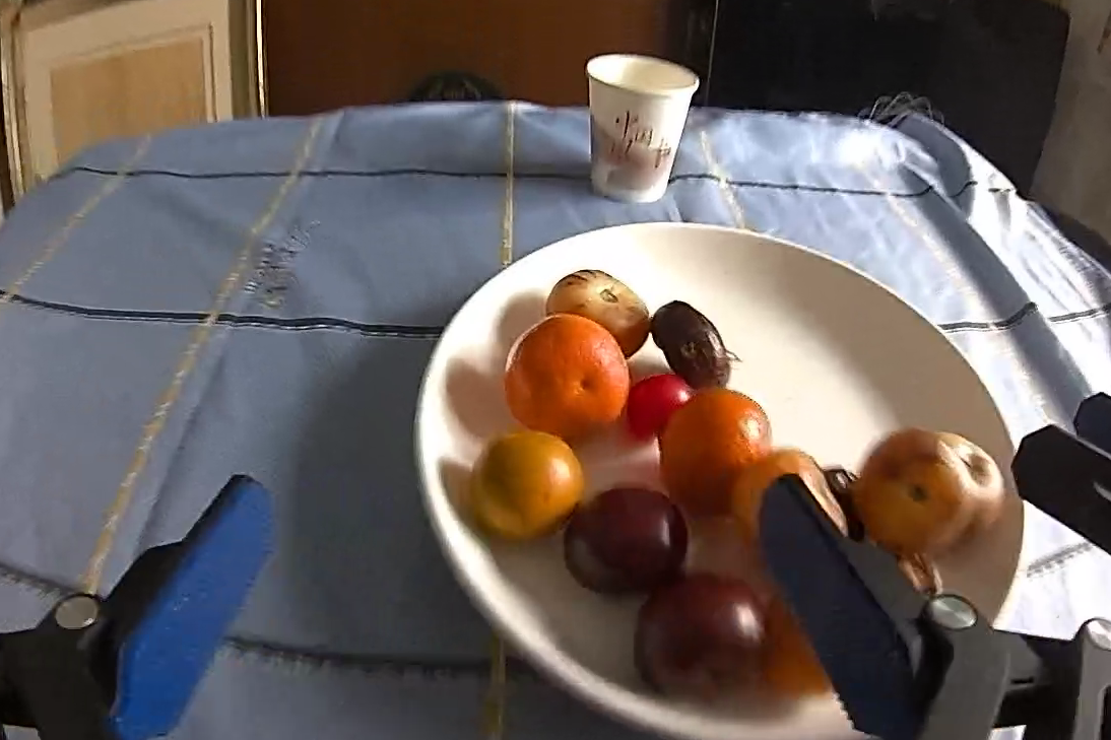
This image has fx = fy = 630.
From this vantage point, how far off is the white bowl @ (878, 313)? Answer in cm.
28.5 centimeters or so.
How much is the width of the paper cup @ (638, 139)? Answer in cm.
Roughly 6.1 centimeters.
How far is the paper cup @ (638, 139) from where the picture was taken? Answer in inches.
The paper cup @ (638, 139) sits about 14.9 inches away.
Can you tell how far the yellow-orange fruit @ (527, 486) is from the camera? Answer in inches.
I'd say 7.5 inches.
